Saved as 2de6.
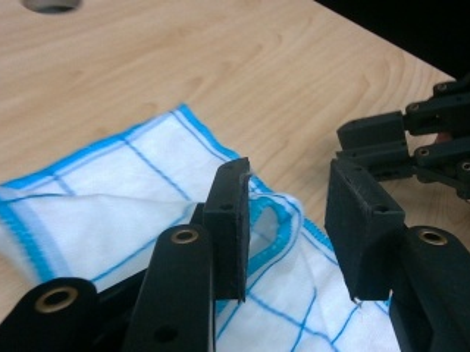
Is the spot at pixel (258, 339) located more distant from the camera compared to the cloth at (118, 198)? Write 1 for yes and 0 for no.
0

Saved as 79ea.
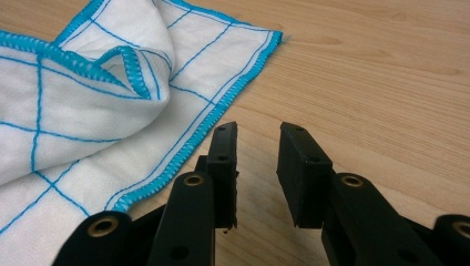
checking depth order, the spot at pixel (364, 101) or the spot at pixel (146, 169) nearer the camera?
the spot at pixel (146, 169)

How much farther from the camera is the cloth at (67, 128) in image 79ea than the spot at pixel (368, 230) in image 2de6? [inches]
2 inches

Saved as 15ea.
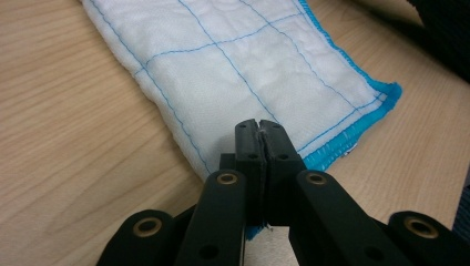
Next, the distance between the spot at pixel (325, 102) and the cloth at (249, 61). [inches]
~2 inches

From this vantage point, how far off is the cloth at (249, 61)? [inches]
~6 inches

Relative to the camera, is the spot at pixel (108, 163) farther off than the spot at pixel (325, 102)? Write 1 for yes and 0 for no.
0

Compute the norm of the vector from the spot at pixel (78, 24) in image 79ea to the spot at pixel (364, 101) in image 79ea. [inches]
~8 inches

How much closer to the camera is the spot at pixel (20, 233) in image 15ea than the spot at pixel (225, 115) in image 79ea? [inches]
3 inches

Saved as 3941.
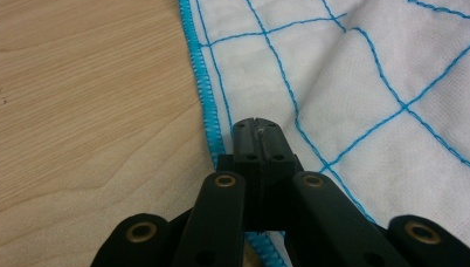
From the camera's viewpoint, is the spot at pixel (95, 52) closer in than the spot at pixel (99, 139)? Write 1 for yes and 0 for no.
0

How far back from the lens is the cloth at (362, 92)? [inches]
~5 inches

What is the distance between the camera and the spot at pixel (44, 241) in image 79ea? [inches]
~4 inches

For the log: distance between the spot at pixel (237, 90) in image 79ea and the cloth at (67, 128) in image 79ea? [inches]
~4 inches

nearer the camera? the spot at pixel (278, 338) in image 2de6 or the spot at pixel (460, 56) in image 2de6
the spot at pixel (278, 338) in image 2de6

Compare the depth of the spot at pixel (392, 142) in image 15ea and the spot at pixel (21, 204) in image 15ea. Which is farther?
the spot at pixel (392, 142) in image 15ea

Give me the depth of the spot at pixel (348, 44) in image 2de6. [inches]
~13 inches

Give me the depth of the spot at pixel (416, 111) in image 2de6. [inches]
~7 inches

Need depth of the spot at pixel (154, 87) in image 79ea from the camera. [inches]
~4 inches

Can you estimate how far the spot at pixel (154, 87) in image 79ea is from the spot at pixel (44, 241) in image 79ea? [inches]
~3 inches

